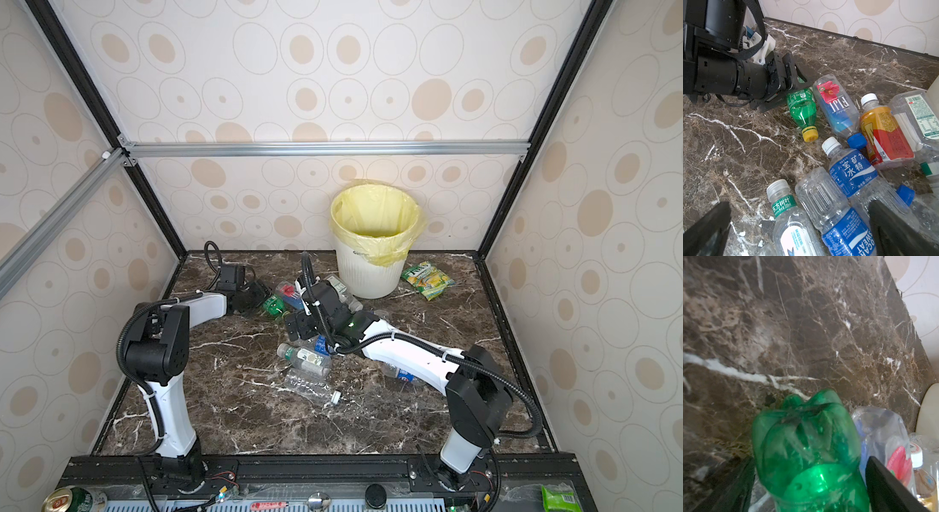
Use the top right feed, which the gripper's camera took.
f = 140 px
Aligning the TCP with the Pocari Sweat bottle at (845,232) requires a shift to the right.
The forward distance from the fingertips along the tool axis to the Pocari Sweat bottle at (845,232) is 4.4 cm.
